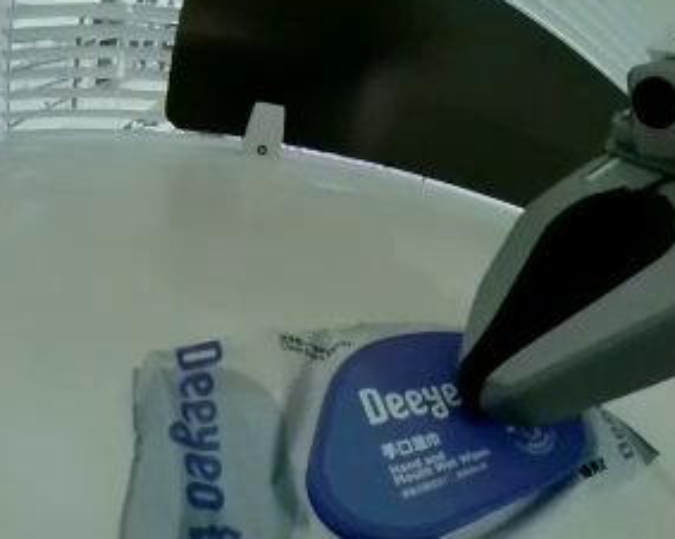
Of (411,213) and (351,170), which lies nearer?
(411,213)

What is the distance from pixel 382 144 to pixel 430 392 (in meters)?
0.37

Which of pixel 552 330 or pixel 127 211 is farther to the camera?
pixel 127 211

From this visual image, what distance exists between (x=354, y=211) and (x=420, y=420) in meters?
0.25

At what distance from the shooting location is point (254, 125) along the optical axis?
1.275 feet

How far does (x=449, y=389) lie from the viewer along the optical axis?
106 mm

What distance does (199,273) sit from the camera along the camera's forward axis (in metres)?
0.20

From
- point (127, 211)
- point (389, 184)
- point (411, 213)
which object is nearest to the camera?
point (127, 211)

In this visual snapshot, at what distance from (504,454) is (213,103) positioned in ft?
1.31

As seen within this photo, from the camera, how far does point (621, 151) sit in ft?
0.38

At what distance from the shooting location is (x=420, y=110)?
0.42 metres

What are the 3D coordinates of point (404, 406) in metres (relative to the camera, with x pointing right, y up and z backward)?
(0.019, -0.040, -0.101)

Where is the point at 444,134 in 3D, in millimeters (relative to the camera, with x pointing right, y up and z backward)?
(121, 168, -434)

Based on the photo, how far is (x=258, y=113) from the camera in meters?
0.39

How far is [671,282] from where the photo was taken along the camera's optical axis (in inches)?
2.65

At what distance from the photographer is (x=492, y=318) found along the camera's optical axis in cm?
10.4

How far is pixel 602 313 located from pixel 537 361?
2.1cm

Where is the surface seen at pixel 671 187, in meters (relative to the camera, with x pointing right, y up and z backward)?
(0.103, 0.035, -0.089)

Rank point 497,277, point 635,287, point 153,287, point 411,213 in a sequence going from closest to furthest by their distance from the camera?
point 635,287, point 497,277, point 153,287, point 411,213

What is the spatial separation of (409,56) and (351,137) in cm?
10.6

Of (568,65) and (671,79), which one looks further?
(568,65)

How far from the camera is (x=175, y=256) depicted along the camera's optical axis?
8.21 inches

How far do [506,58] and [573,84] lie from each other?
0.367ft
